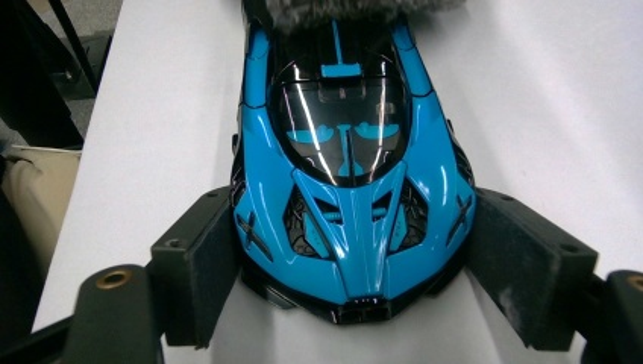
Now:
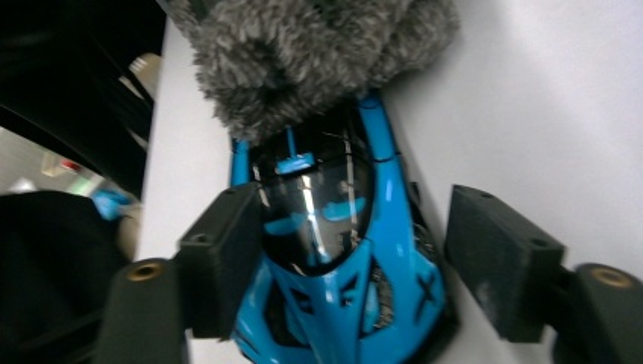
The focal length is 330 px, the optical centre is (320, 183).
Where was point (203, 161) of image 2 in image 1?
[180, 112]
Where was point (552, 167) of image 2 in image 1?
[568, 202]
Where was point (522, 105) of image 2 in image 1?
[541, 137]
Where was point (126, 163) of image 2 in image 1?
[25, 93]
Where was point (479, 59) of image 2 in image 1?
[502, 84]
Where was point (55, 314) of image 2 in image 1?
out of view
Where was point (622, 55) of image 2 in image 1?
[623, 115]
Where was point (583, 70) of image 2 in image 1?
[592, 119]
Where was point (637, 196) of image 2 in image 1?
[639, 243]
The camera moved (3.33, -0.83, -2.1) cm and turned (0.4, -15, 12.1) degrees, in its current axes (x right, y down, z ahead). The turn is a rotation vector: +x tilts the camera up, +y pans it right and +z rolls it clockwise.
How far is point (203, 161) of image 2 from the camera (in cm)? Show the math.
Same point in image 1: (180, 112)
Lens distortion: small
With the camera's turn undone = (180, 112) rotated by (-0.4, 15, -12.1) degrees = (263, 140)
Shift in x = 263 − 203 = 60 px
Pixels from centre = 263 − 320 = -57 px
Depth = (focal length × move right − pixels from centre × move ahead) ÷ shift = (330 × 3.33 − (-57) × (-2.1)) ÷ 60 = (1098.9 − 119.7) ÷ 60 = 979.2 ÷ 60 = 16.3 cm
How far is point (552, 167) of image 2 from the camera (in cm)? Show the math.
Same point in image 1: (568, 202)
Lens distortion: small
With the camera's turn undone = (568, 202) rotated by (-0.4, 15, -12.1) degrees = (739, 131)
Shift in x = 739 − 552 = 187 px
Pixels from centre = 739 − 320 = 419 px
Depth = (focal length × move right − pixels from centre × move ahead) ÷ shift = (330 × 3.33 − 419 × (-2.1)) ÷ 187 = (1098.9 − (-879.9)) ÷ 187 = 1978.8 ÷ 187 = 10.6 cm
